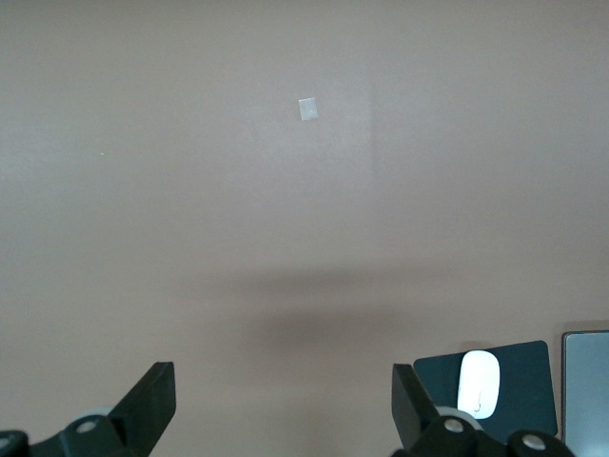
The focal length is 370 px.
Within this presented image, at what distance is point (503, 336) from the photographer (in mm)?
569

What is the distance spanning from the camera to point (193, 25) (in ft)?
1.77

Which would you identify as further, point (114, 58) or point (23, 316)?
point (23, 316)

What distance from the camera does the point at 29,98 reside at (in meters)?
0.57

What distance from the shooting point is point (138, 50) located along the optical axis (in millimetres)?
549

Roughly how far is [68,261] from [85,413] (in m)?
0.27

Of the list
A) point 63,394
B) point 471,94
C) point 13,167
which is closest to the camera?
point 471,94

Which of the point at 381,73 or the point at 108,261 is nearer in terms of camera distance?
the point at 381,73

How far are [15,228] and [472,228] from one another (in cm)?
72.9

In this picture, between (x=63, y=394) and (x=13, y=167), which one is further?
(x=63, y=394)

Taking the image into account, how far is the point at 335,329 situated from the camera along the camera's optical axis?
0.59 m

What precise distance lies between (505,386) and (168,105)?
673 millimetres

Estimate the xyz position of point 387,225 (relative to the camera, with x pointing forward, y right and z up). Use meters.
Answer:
(0.560, 0.122, 0.011)

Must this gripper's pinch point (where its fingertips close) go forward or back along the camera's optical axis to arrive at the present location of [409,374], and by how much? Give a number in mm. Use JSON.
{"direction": "back", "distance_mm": 28}

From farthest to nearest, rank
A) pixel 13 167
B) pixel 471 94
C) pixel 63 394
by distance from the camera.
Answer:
pixel 63 394 → pixel 13 167 → pixel 471 94

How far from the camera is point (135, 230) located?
1.925 feet

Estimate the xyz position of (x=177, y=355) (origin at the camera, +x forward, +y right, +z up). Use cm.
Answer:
(61.1, -21.6, -20.5)

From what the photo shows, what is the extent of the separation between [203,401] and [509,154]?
2.043 feet

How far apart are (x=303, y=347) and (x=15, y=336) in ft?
1.62

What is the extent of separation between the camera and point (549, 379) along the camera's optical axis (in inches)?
22.11

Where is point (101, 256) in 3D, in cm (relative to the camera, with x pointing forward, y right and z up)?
(59.7, -33.6, -3.9)

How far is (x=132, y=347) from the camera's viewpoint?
61.5 centimetres

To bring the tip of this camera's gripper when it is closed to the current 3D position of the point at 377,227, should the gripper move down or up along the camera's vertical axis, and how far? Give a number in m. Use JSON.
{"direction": "up", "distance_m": 0.071}

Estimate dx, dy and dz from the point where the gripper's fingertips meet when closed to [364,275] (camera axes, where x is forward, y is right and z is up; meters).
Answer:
(0.408, 0.099, -0.004)

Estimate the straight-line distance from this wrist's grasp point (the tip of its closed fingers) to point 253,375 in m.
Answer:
0.48

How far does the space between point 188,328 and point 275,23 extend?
490 millimetres

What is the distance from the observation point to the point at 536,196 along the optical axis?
0.54 meters
